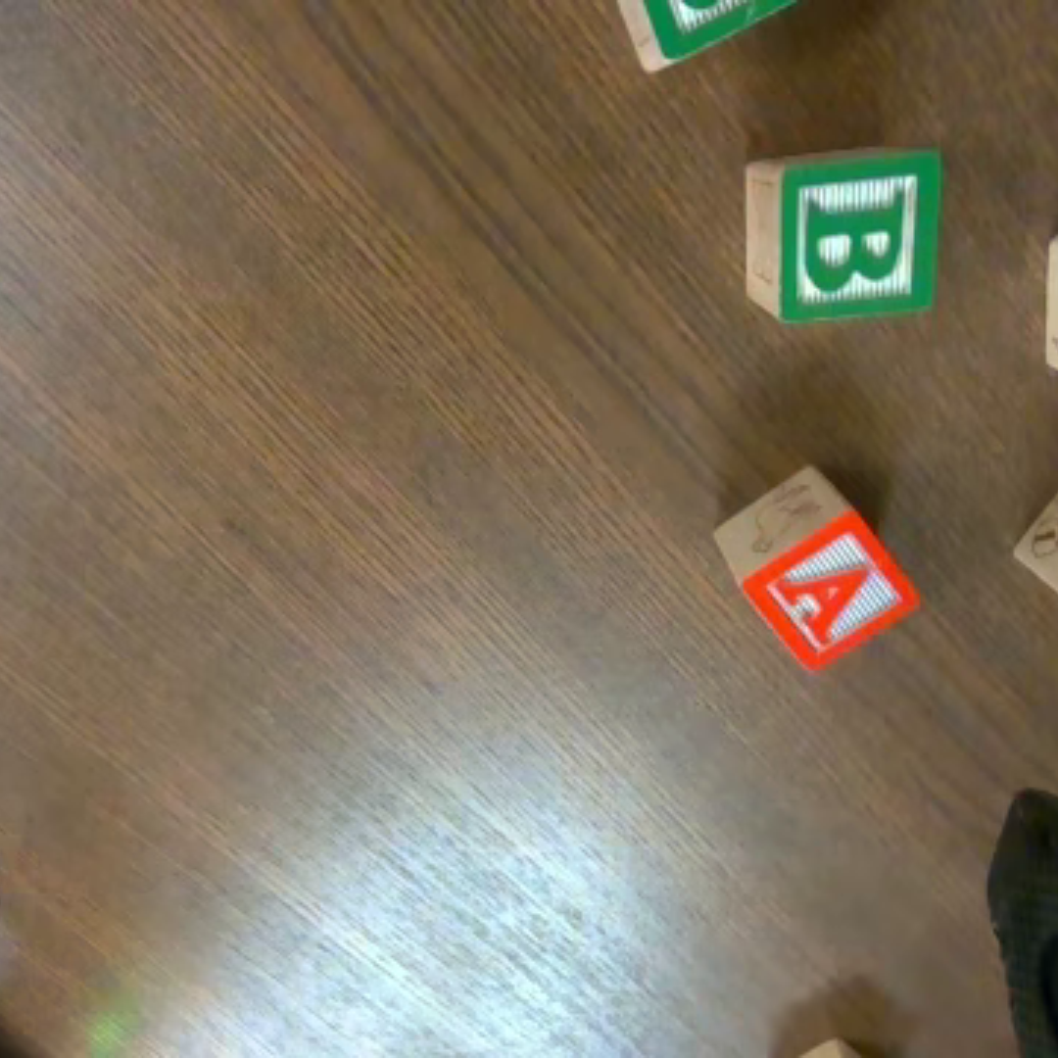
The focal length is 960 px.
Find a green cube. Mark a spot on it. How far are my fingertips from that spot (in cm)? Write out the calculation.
Where the fingertips would meet: at (453, 868), depth ≈ 9.5 cm
Green cube: at (844, 207), depth ≈ 18.3 cm
Ahead = object depth - fingertip depth = 18.3 - 9.5 = 8.8 cm
Right of the fingertips ≈ 7.5 cm
Down from the fingertips ≈ -9.6 cm
Straight-line distance = √(ahead² + right² + down²) = √(8.8² + 7.5² + (-9.6)²) = 15.0 cm
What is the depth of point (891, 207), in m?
0.18
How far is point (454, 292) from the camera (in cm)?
22.3
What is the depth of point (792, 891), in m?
0.29
